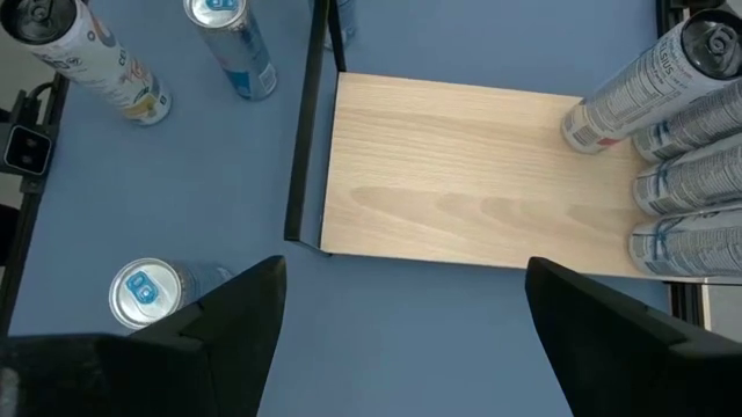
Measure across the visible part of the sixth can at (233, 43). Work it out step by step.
Actual size ≈ 4.8 cm
Edges: (215, 55), (258, 28)
Size in pixels = √((258 - 215)² + (55 - 28)²) = 51 px
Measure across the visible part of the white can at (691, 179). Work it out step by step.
Actual size ≈ 5.1 cm
Edges: (684, 155), (701, 208)
Size in pixels = √((701 - 684)² + (208 - 155)²) = 56 px
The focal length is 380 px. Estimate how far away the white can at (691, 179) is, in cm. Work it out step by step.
Depth = focal length × actual size / size in pixels = 380 × 5.1 / 56 = 34.6 cm
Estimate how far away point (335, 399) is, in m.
0.380
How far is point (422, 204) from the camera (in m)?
0.389
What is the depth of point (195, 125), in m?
0.429
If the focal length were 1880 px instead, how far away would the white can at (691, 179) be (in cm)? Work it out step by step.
Depth = focal length × actual size / size in pixels = 1880 × 5.1 / 56 = 171.2 cm
